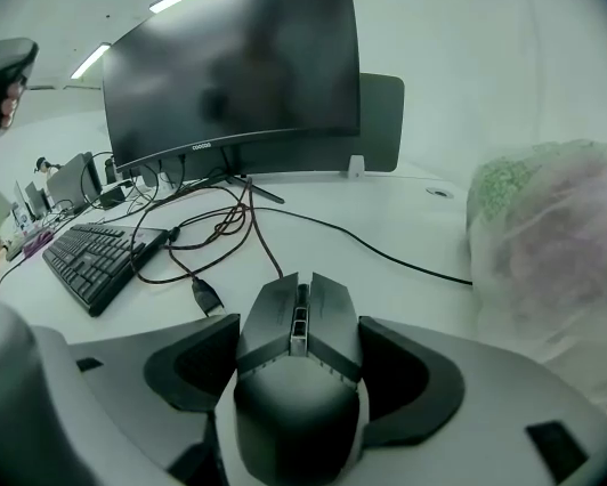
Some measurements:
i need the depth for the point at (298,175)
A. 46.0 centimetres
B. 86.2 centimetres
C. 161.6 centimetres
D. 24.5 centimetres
A.
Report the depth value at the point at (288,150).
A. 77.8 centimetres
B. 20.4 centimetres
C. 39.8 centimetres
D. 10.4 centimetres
C.
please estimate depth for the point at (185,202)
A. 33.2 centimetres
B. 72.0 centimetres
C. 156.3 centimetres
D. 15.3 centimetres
A.
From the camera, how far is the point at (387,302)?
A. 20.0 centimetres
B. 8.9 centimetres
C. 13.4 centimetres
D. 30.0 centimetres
C.
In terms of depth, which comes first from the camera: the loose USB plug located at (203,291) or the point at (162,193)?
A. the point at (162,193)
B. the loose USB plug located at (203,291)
B.
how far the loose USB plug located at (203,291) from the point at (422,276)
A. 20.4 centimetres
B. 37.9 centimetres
A.
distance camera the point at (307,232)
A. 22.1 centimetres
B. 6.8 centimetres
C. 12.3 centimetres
A.
